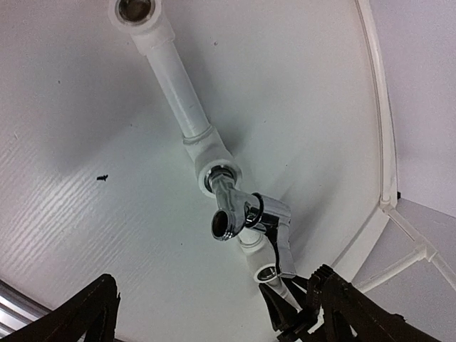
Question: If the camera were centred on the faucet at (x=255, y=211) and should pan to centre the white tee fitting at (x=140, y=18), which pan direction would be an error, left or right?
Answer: Right

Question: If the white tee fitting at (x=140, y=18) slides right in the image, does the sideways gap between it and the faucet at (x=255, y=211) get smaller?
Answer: Yes

